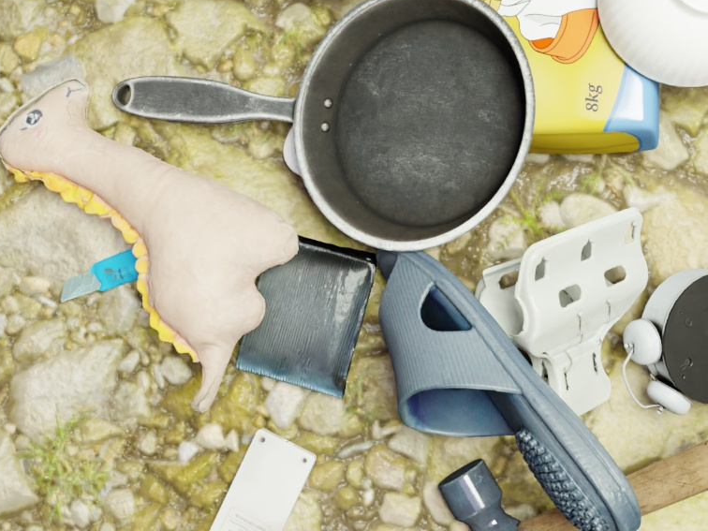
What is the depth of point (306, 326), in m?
0.655
